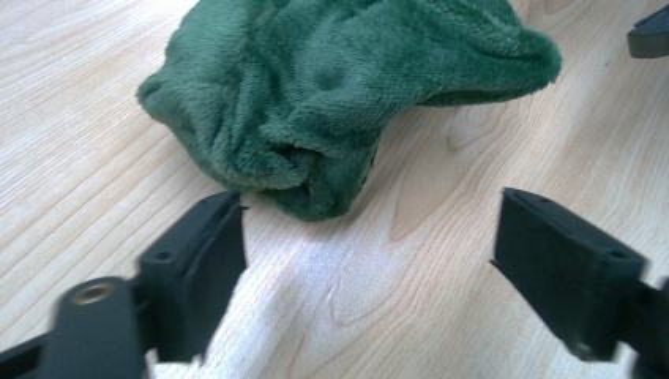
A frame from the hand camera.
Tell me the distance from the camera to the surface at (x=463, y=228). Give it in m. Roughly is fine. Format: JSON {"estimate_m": 0.16}
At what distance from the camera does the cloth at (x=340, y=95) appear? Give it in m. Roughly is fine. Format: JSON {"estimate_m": 0.12}
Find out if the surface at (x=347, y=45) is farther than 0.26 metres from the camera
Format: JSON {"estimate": false}
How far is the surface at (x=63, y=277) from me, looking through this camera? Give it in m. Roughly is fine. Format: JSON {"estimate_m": 0.14}
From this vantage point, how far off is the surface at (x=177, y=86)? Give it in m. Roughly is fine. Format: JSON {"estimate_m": 0.12}
